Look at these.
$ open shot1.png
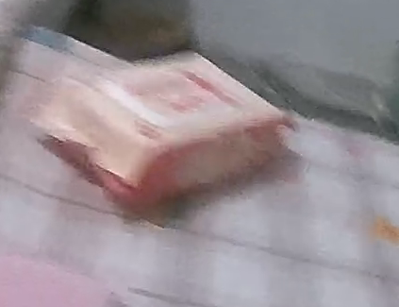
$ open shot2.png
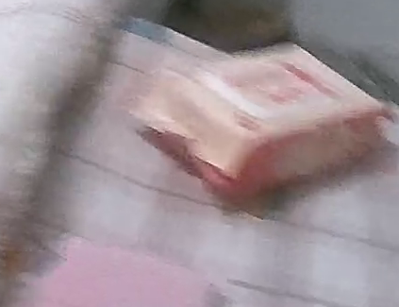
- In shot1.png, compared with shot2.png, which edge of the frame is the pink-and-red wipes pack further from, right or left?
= right
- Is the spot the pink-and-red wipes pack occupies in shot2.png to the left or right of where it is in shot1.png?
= right
